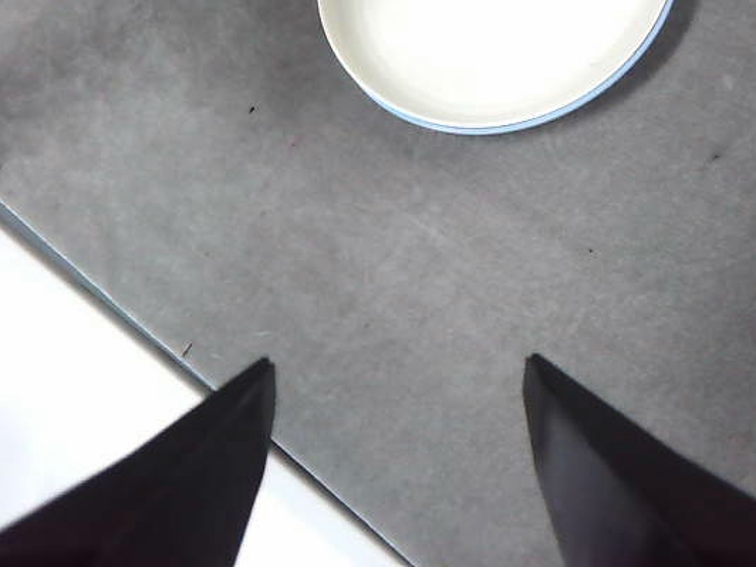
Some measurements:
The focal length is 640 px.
- the move, not forward, that aims the claw at the white plate near 485,9? (Unit: centimetres) Round it.
= 5 right and 5 up
- Quick check: fingertips to the white plate near 485,9, along the approach axis, how far? (Unit: centimetres) Round it. Number only.
= 30
